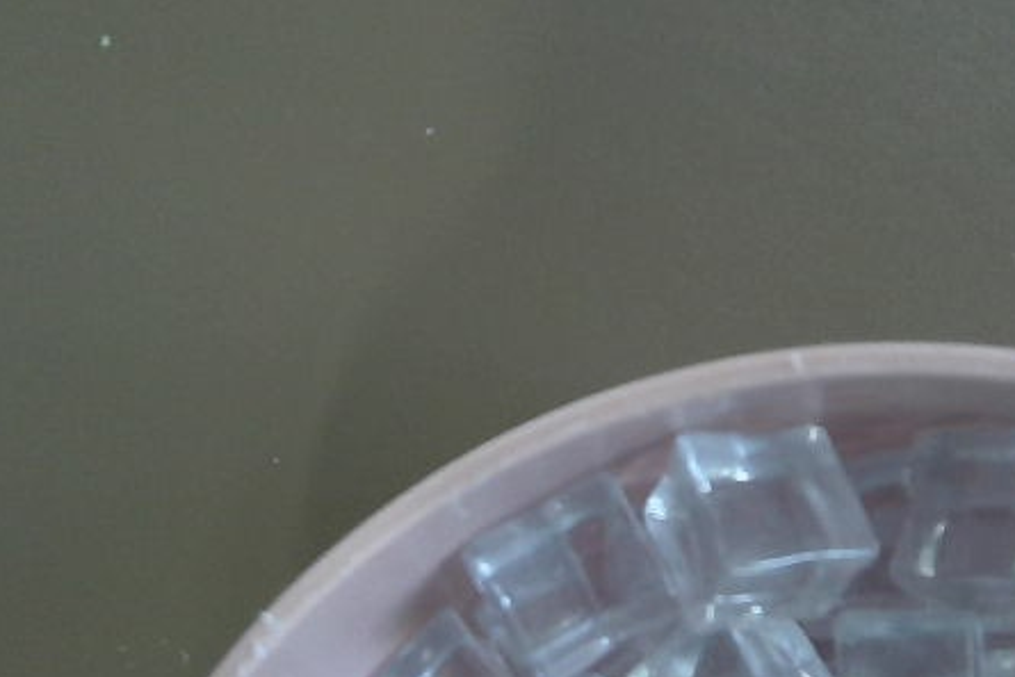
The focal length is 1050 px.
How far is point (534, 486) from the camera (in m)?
0.13
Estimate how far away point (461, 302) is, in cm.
22.4
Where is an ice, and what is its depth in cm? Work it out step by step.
Pixel: (760, 523)
Endpoints: (651, 531), (865, 518)
Size in pixels = sqrt((865 - 651)^2 + (531 - 518)^2) = 214 px
Physical size ≈ 3.0 cm
Depth = focal length * physical size / size in pixels = 1050 * 3.0 / 214 = 14.7 cm
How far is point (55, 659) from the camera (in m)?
0.23
